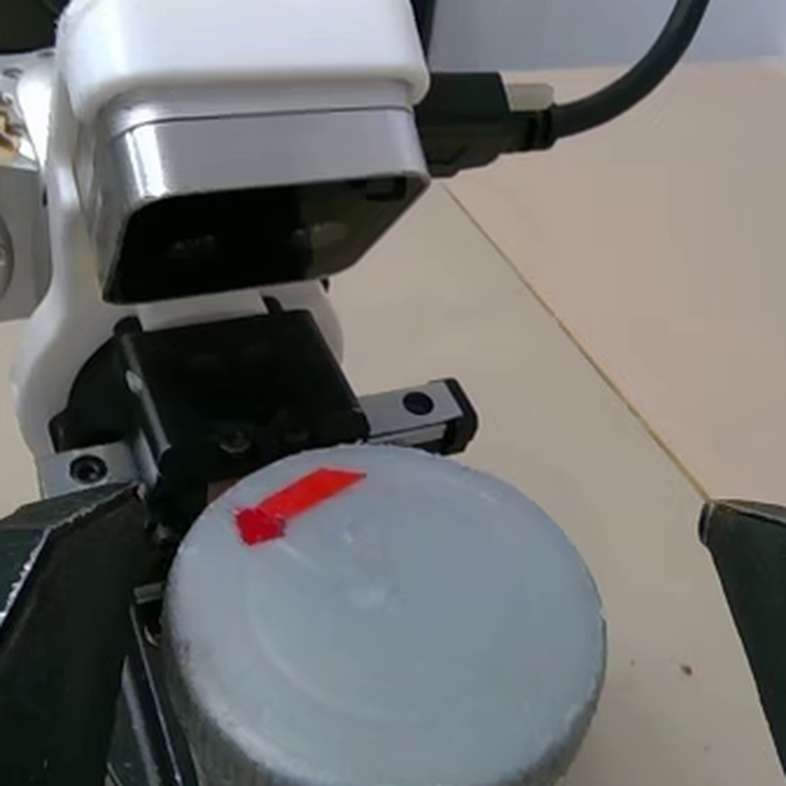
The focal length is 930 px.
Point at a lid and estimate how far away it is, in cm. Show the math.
Position in the image: (383, 630)
Edge pixels: (166, 646), (605, 646)
Span in the image = 605 − 166 = 439 px
Real span ≈ 4.4 cm
Distance from the camera = focal length × real span ÷ span in the image = 930 × 4.4 ÷ 439 = 9.3 cm
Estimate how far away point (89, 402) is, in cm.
16.5
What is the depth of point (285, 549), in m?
0.099
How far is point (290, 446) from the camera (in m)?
0.148
